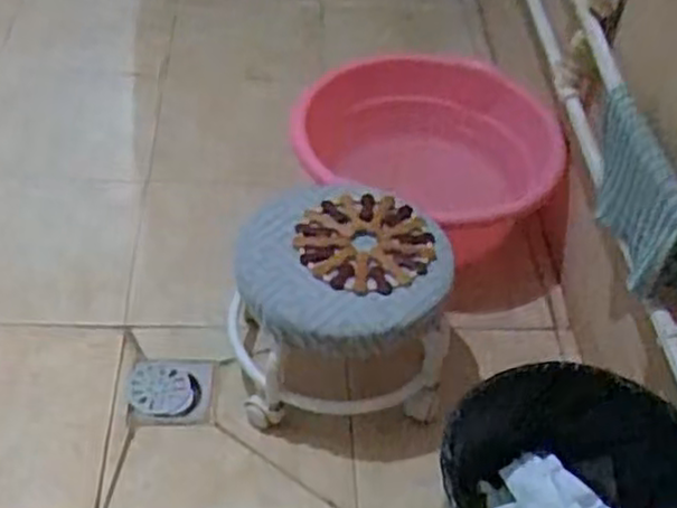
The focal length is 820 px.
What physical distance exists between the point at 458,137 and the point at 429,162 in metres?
0.073

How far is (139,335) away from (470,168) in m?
0.633

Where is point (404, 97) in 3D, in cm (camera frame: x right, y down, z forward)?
(10.3, -24.3, 131.3)

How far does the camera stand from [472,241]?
1137 millimetres

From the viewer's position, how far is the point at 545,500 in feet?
2.626

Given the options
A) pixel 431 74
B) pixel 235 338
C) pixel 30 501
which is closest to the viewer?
pixel 30 501

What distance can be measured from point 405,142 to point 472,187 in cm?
15.4

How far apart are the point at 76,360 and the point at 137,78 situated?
0.655 m

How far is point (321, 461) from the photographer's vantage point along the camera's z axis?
3.188 feet

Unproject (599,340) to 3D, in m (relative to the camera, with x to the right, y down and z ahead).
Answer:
(0.359, 0.120, 1.130)

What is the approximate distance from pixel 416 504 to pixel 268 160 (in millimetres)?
633

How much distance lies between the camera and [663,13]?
35.11 inches

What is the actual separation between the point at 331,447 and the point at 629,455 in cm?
37.6

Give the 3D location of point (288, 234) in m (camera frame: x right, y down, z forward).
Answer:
(-0.058, -0.022, 0.962)

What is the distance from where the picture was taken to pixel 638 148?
0.904 meters

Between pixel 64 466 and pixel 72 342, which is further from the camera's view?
pixel 72 342

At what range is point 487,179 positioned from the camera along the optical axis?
1420 mm

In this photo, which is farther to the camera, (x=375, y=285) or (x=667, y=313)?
(x=375, y=285)

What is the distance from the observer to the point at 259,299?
0.914 m

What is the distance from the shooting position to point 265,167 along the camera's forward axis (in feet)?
4.398

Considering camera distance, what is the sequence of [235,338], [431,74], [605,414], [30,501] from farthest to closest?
[431,74] → [235,338] → [30,501] → [605,414]

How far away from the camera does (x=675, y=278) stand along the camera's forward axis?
0.802 meters

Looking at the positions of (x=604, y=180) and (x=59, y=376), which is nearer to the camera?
(x=604, y=180)
